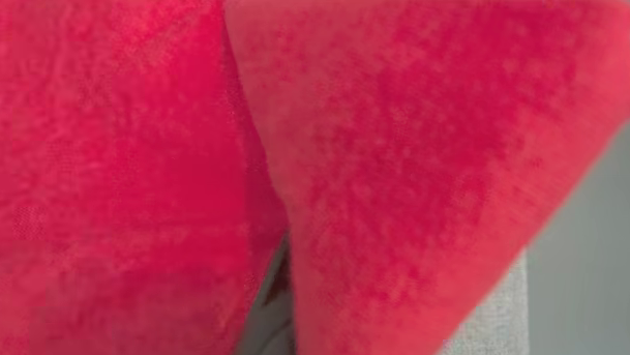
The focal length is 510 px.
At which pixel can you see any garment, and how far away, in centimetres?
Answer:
(42,193), 15.6 centimetres
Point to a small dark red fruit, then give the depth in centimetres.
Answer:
I don't see the small dark red fruit anywhere in the frame.
